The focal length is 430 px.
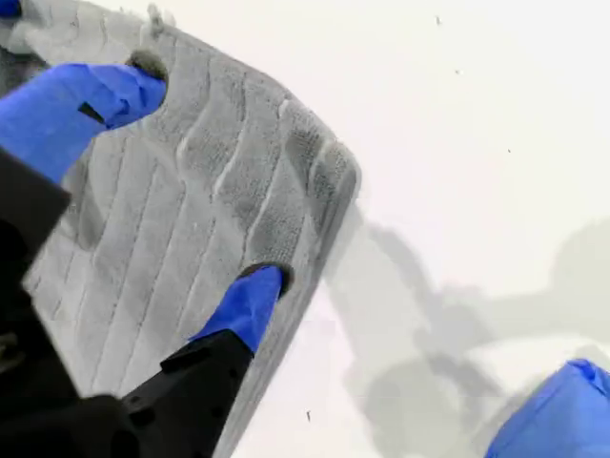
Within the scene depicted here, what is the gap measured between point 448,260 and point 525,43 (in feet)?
0.285

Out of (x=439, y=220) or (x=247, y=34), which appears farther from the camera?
(x=247, y=34)

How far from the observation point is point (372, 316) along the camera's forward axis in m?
0.206

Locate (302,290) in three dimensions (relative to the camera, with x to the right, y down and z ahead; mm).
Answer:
(-3, 30, 207)

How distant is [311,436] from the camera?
0.758 feet

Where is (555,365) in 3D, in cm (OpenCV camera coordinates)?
(9.6, 5.3, 16.8)

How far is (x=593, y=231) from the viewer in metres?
0.155

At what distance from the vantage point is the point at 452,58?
0.559ft

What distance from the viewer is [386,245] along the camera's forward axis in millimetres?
197

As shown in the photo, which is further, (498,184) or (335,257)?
(335,257)

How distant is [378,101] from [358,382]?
0.134m

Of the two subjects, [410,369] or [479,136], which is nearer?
[479,136]

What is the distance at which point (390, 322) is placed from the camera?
0.202 m

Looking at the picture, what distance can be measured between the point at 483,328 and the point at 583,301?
0.125 feet

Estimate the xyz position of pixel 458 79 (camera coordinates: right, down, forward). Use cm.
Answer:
(5.9, -5.9, 17.0)

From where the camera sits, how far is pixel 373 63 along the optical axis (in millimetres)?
187

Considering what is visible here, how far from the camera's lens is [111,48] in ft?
0.810

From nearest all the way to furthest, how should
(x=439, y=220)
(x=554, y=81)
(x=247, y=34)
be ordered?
(x=554, y=81), (x=439, y=220), (x=247, y=34)

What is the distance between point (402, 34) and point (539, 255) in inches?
4.08

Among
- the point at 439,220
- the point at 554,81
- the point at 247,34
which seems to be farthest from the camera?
the point at 247,34

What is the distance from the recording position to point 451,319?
18.7cm

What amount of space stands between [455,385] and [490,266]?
2.18 inches
